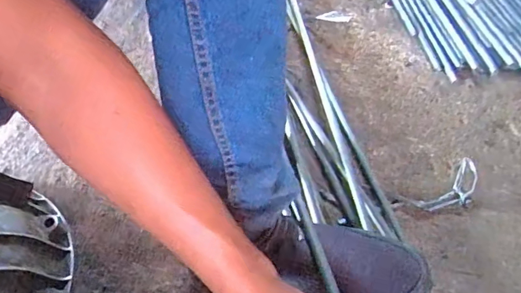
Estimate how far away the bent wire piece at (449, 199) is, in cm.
58.3
